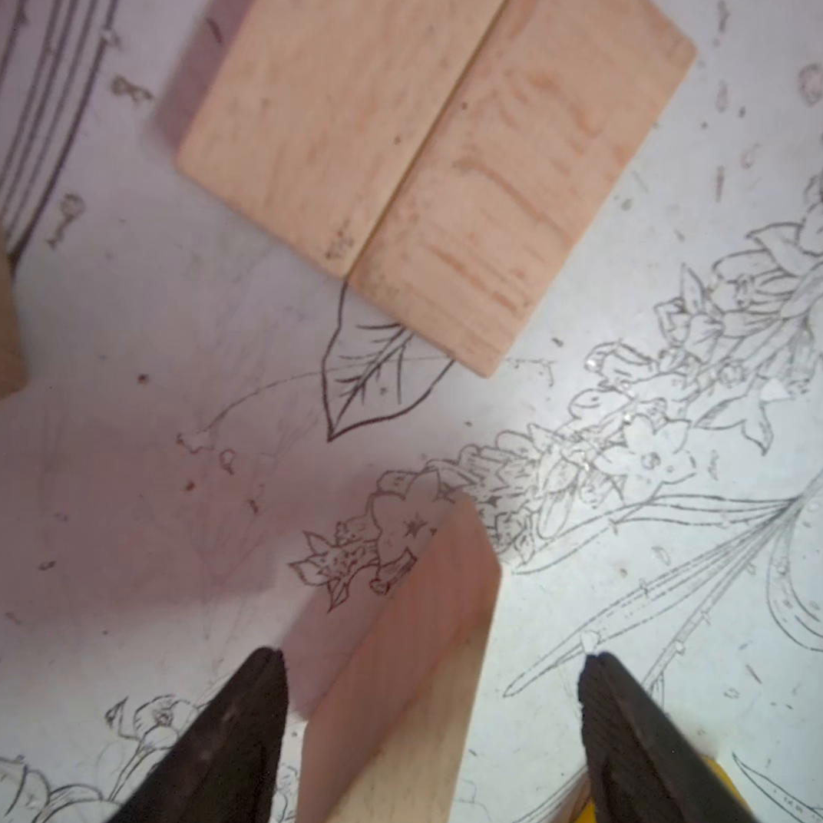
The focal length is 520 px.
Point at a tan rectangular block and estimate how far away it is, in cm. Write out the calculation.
Location: (572, 79)
Edge pixels: (450, 102), (604, 201)
Size in the image = √((604 − 450)² + (201 − 102)²) = 183 px
Physical size ≈ 2.9 cm
Distance from the camera = focal length × physical size ÷ size in the image = 520 × 2.9 ÷ 183 = 8.2 cm
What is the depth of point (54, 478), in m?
0.10
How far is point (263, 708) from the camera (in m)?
0.08
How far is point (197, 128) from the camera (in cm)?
7.4
